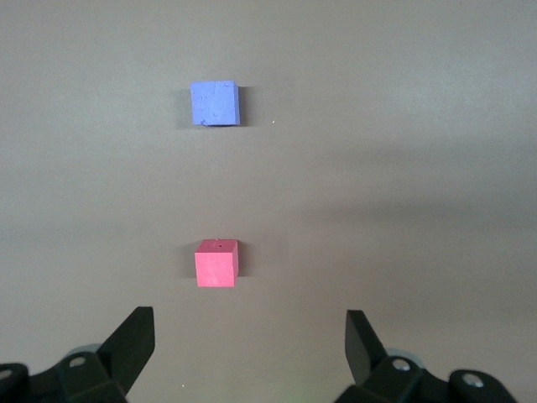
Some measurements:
If the red block at 216,255 is your reference, is the purple block at 215,98 up or down in this image? Return JSON.

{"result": "up"}

Is the purple block at 215,98 thinner than 4in across? Return JSON.

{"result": true}

